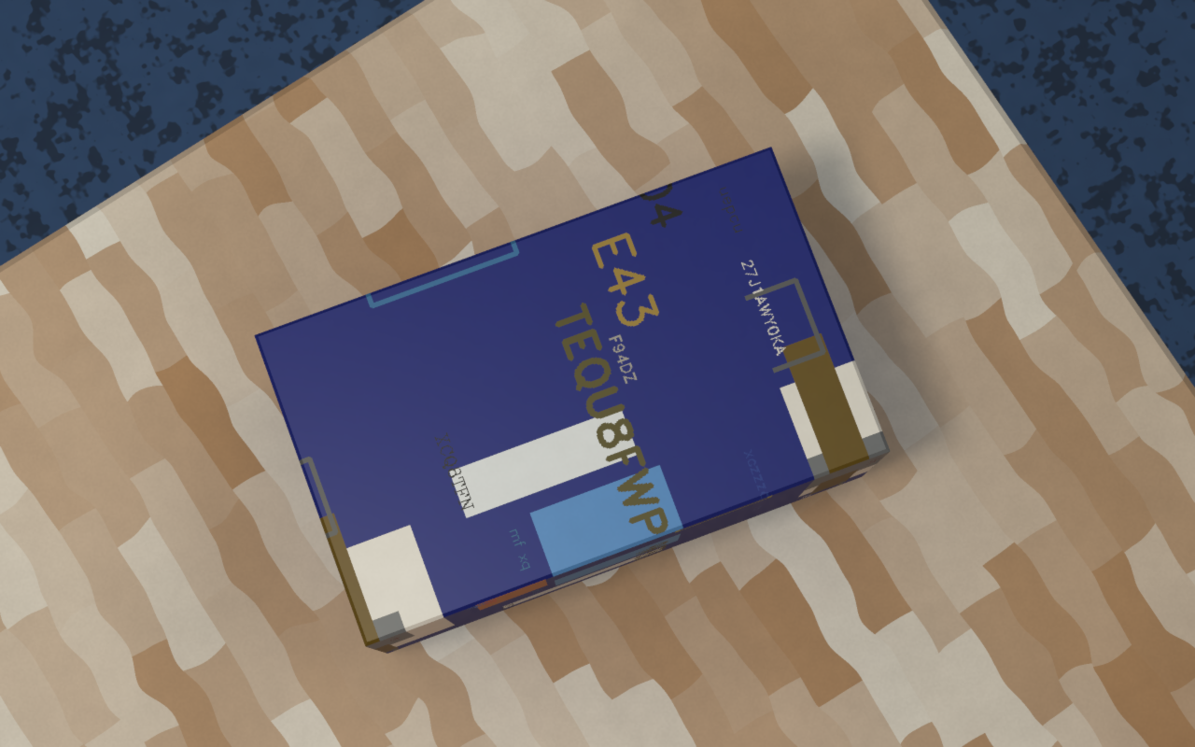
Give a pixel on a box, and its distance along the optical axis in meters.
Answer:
(571, 401), 0.568 meters

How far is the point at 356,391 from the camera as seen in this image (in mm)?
569

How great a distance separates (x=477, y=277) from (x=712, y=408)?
0.203ft

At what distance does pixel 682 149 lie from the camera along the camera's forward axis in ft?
2.101

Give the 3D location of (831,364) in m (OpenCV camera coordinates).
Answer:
(0.053, -0.002, 0.570)

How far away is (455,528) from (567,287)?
61 mm

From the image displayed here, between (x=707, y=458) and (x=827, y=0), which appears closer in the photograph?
(x=707, y=458)

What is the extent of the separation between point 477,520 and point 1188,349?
3.255 ft

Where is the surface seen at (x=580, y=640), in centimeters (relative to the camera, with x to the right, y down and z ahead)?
(-0.4, 6.7, 62.3)

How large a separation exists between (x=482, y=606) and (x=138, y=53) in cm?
99.4

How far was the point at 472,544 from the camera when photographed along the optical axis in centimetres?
56.4

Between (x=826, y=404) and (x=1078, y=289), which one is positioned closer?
(x=826, y=404)

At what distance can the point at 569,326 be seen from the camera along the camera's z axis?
22.47 inches

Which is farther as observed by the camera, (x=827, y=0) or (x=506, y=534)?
(x=827, y=0)

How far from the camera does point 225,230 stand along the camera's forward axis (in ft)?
2.091

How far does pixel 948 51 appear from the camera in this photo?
0.644 meters

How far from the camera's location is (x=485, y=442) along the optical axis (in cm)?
56.7

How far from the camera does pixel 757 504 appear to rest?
58.1 cm
